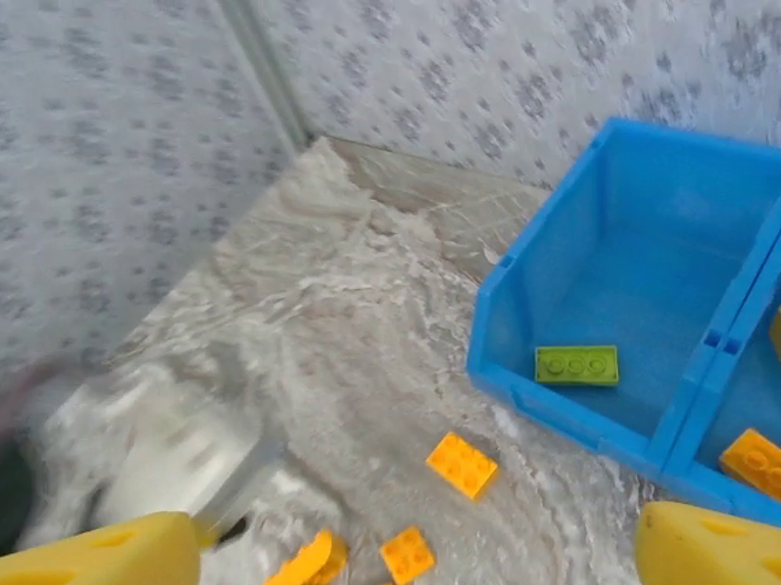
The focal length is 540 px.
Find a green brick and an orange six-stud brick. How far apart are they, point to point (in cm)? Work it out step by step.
Green brick: at (577, 365), depth ≈ 43.5 cm
Orange six-stud brick: at (462, 463), depth ≈ 40.9 cm
Gap across the image ≈ 12.1 cm
Depth gap = 43.5 - 40.9 = 2.6 cm
Total distance = sqrt(gap across the image^2 + depth gap^2) = sqrt(12.1^2 + 2.6^2) = 12.4 cm
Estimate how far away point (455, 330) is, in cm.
50.2
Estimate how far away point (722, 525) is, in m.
0.08
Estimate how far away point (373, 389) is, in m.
0.49
